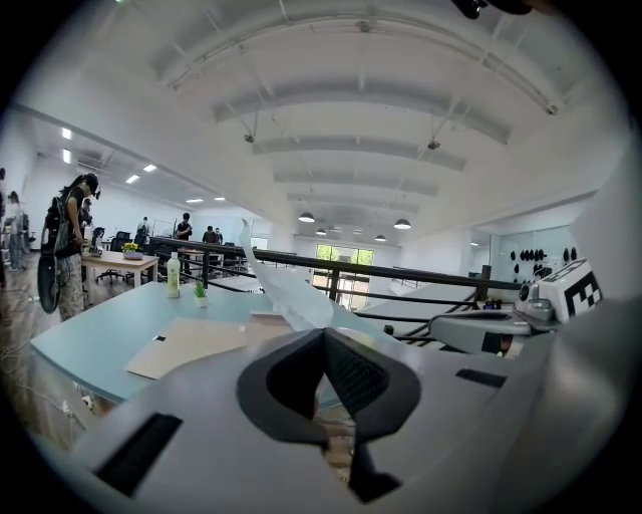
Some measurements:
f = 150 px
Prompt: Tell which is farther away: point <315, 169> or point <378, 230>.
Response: point <378, 230>

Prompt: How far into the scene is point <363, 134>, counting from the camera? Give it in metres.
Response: 2.72

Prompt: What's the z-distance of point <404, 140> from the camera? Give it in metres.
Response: 2.60

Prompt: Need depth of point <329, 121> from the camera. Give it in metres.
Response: 2.50

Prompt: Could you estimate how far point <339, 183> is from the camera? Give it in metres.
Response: 4.51

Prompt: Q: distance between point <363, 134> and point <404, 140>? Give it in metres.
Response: 0.93

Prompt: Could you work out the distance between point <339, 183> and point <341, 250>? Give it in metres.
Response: 2.87

